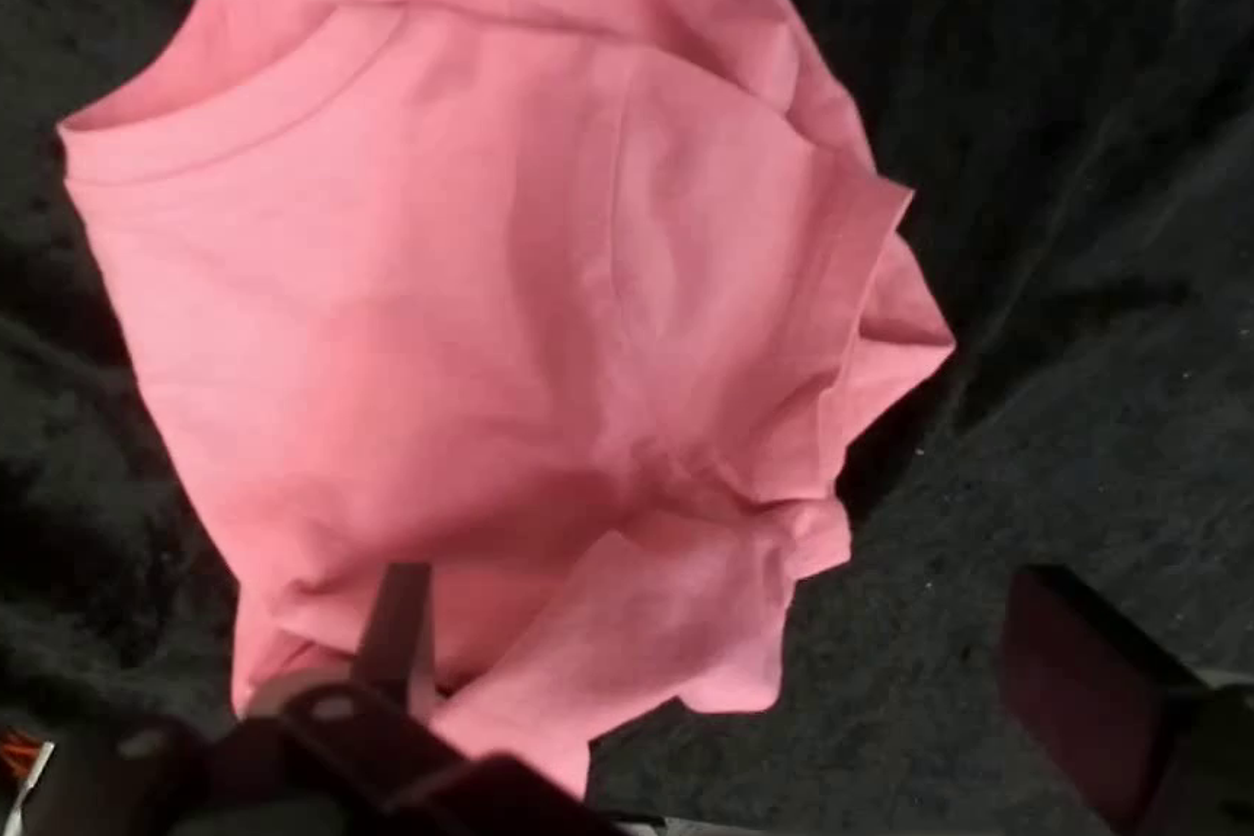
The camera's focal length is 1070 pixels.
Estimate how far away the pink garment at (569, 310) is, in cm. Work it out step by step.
True size ≈ 18.7 cm
Endpoints: (163, 440), (908, 202)
Apparent size = sqrt((908 - 163)^2 + (440 - 202)^2) = 782 px
Distance = focal length * true size / apparent size = 1070 * 18.7 / 782 = 25.6 cm
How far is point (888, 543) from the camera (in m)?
0.311
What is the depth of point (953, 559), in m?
0.315
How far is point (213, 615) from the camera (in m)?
0.297
